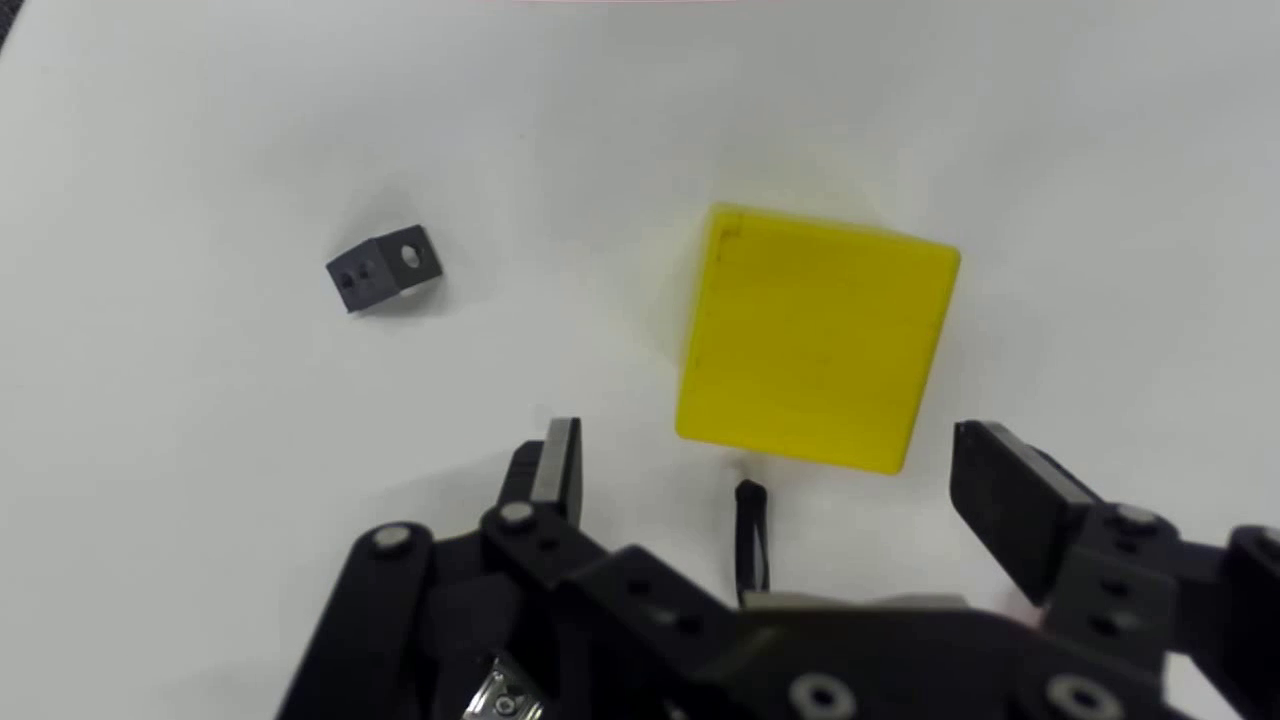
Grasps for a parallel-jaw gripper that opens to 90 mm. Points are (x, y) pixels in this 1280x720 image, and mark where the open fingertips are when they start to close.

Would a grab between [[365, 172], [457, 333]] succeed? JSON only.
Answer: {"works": true}

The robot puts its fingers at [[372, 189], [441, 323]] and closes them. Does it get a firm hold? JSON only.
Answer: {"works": true}

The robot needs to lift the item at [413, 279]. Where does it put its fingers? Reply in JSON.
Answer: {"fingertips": [[350, 204], [412, 332]]}

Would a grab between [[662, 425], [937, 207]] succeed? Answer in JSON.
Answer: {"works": true}

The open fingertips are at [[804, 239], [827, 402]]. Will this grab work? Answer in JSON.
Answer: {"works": false, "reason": "too_narrow"}

